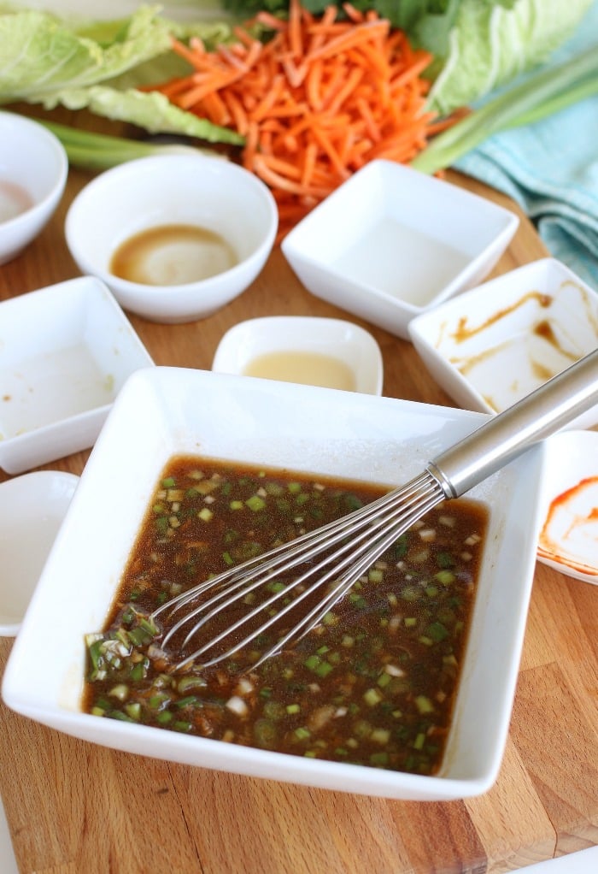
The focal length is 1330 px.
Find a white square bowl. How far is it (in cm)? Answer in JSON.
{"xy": [396, 244], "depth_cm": 60.2}
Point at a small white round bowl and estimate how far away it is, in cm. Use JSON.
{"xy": [165, 208], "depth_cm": 61.1}
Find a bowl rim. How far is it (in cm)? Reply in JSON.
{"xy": [142, 168], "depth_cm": 60.3}
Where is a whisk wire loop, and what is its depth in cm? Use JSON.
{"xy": [323, 570], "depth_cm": 45.2}
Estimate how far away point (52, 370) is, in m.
0.56
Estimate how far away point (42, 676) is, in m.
0.41
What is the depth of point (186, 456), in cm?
47.8
